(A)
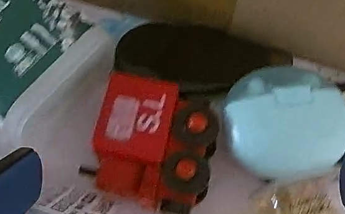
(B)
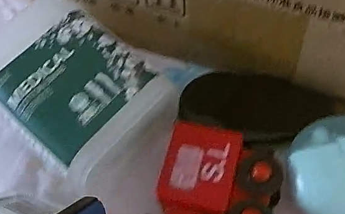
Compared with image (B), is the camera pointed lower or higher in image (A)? lower
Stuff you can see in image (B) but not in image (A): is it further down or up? up
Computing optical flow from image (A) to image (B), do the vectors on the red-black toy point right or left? right
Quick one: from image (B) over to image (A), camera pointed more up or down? down
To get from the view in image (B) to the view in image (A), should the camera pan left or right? right
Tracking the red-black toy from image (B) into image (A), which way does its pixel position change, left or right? left
